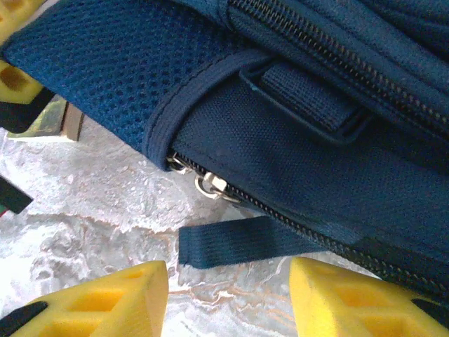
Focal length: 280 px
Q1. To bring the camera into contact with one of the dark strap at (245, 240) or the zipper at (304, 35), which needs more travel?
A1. The dark strap.

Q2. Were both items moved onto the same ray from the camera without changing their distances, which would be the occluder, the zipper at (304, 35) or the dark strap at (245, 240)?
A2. The zipper.

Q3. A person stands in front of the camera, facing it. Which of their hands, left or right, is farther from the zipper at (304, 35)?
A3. Right.

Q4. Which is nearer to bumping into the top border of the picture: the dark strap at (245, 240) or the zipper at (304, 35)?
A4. The zipper.

